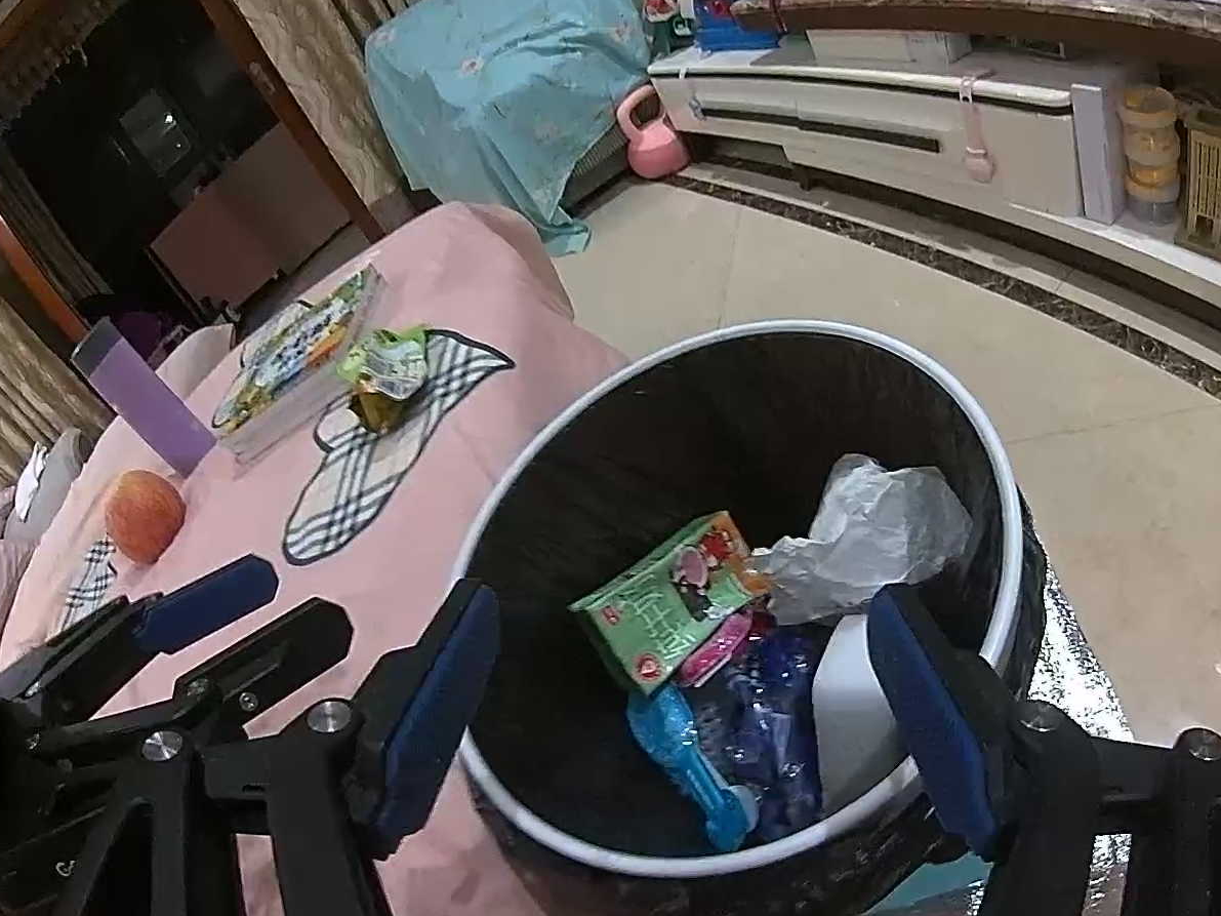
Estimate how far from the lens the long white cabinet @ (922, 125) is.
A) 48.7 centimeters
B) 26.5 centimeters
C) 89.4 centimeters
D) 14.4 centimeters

C)

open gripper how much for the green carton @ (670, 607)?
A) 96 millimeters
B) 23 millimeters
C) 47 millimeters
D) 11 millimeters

C)

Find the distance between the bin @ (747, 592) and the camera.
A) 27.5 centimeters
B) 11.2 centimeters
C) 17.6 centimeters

A)

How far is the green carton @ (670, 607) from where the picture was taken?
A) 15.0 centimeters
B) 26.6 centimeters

B)

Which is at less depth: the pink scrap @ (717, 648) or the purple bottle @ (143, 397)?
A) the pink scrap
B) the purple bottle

A)

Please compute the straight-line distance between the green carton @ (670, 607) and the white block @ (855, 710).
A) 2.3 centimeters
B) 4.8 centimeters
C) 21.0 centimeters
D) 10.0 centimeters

D)

